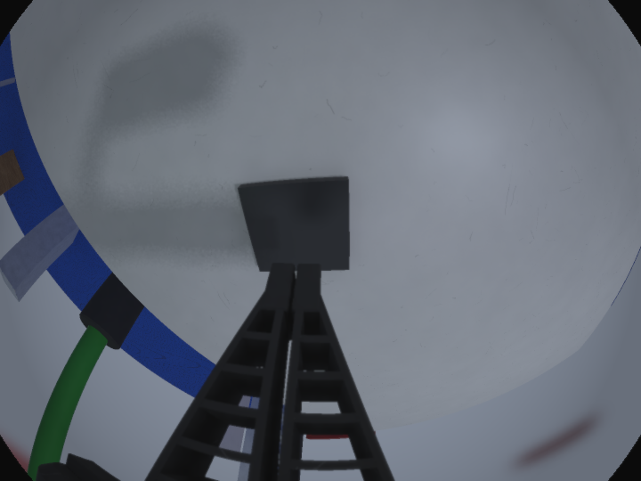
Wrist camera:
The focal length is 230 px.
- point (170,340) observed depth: 211.9 cm
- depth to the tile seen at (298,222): 12.3 cm
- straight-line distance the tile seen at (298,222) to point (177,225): 8.3 cm
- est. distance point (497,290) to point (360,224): 14.3 cm
